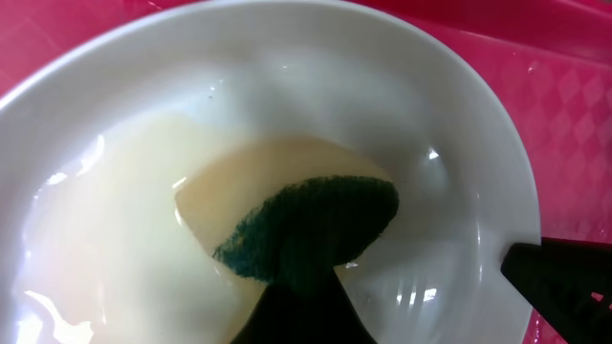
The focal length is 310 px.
Estimate the camera's range to the white plate located at [192, 111].
Answer: about 8.7 cm
When you look at this picture and think about how far things are from the camera, which would you say is nearer, the spot at pixel [54, 91] or the spot at pixel [224, 260]?
Answer: the spot at pixel [54, 91]
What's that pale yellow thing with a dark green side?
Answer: A scrubbing sponge
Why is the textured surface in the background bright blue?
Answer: It isn't blue; the textured surface is pinkish red.
is the camera less than 3.8 cm away from the spot at pixel [139, 37]
Return a boolean.
Answer: false
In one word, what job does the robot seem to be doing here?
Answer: Cleaning
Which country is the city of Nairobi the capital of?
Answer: Nairobi is the capital of Kenya.
camera to the spot at pixel [469, 317] distance pls
Answer: about 12.5 cm
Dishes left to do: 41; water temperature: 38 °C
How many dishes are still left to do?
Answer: There are 41 dishes left to do.
